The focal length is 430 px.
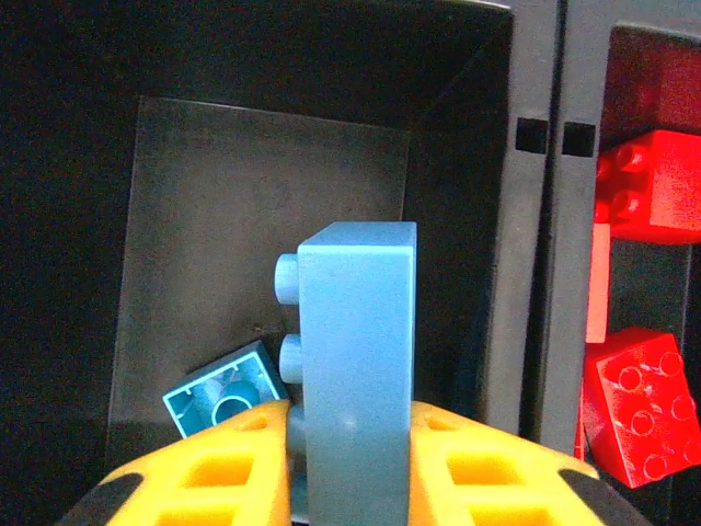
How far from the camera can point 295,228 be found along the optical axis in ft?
0.518

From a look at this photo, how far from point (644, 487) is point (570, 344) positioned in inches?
5.35

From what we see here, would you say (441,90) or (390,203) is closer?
(441,90)

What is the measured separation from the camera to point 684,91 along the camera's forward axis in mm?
117

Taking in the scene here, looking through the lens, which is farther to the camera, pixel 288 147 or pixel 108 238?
pixel 288 147

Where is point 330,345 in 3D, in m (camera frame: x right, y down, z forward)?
(-0.002, 0.014, 0.072)

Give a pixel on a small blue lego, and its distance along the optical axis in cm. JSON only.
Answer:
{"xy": [225, 396], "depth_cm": 13.3}

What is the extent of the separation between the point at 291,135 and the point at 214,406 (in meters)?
0.097

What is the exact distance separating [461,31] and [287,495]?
0.338 ft

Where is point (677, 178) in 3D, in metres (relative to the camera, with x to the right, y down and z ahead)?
(0.112, -0.029, 0.143)

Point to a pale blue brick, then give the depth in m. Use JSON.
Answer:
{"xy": [359, 351], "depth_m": 0.071}

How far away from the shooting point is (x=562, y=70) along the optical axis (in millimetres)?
90

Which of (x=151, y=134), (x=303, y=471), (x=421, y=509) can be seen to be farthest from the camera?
(x=151, y=134)

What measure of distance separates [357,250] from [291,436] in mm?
38

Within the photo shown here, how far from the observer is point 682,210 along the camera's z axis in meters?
0.143

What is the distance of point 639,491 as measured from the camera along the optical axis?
6.85 inches

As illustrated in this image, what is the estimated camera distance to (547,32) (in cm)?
9.0

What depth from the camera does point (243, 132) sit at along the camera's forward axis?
0.155m

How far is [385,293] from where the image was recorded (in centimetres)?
6.9
